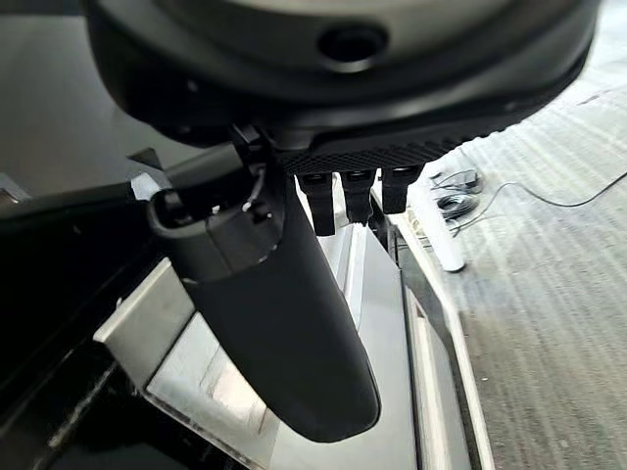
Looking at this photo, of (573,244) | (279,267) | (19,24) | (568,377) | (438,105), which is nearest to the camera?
(438,105)

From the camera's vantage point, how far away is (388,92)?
4.7cm

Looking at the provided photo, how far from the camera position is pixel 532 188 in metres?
0.911

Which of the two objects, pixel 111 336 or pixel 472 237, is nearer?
pixel 111 336

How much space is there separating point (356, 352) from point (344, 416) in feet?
0.069

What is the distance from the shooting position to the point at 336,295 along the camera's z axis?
9.1cm

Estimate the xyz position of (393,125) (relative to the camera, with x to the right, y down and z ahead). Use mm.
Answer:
(14, -20, 51)

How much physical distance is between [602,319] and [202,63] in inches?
34.98

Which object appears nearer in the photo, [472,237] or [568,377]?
[568,377]

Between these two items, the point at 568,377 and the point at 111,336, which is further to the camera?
the point at 568,377

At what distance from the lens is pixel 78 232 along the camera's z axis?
82mm

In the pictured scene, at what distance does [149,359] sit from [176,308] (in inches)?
0.83

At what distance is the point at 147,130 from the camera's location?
56 millimetres

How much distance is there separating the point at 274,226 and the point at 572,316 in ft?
2.816

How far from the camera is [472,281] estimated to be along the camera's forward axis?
0.832m

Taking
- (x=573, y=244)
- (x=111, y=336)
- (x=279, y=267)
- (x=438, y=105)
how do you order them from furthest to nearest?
1. (x=573, y=244)
2. (x=111, y=336)
3. (x=279, y=267)
4. (x=438, y=105)

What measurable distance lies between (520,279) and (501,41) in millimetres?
917

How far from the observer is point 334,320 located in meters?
0.089

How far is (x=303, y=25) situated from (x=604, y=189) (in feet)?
3.768

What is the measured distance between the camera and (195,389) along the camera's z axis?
4.62 inches

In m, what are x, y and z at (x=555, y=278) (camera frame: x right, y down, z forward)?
(0.609, 0.085, 0.736)

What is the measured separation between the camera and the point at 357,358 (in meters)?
0.104

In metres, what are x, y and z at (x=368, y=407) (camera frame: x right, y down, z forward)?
(0.020, 0.059, 0.106)
